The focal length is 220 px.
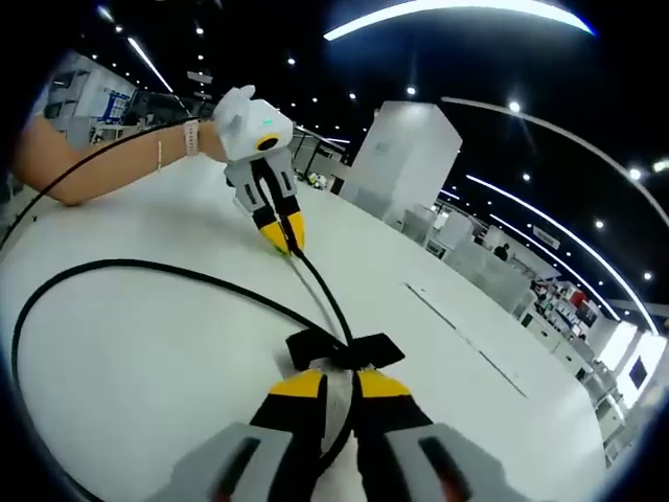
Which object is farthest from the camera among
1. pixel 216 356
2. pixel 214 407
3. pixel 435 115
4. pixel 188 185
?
pixel 435 115

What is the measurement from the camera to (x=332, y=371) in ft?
0.453

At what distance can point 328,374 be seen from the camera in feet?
0.440

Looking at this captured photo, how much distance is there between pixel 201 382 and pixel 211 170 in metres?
0.708

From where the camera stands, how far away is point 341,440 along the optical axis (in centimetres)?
8.8

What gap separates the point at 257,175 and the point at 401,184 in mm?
2754

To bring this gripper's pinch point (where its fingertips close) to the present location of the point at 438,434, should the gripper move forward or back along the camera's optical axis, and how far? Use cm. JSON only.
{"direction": "back", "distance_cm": 8.0}

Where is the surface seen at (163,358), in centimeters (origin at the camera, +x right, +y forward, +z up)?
(-9.4, 8.4, -4.9)

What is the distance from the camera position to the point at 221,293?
0.156 m

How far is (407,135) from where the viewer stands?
2485mm

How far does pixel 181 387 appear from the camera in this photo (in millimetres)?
77

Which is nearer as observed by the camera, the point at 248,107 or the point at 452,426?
the point at 452,426

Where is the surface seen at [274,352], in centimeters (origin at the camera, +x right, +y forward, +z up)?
(-4.1, 13.1, -5.6)

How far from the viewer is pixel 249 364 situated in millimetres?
114

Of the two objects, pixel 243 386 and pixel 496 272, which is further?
pixel 496 272

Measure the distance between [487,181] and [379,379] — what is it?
557.8 cm

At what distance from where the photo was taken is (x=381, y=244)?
0.603 m

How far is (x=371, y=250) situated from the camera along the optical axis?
0.486 m

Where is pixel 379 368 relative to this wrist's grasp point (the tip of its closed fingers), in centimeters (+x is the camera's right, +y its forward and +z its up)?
(2.2, 3.0, -2.4)

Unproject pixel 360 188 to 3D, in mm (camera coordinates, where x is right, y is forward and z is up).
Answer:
(331, 3055, 1142)

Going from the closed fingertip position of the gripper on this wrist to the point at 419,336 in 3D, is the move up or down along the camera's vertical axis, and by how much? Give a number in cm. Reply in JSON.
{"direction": "down", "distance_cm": 2.4}

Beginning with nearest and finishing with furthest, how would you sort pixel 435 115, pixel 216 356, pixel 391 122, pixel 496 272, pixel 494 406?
pixel 216 356
pixel 494 406
pixel 496 272
pixel 435 115
pixel 391 122

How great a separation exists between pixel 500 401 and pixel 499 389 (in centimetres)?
2.4

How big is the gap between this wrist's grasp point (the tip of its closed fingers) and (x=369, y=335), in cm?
7.2

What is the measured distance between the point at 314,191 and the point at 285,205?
961mm

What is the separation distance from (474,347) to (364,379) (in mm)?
259
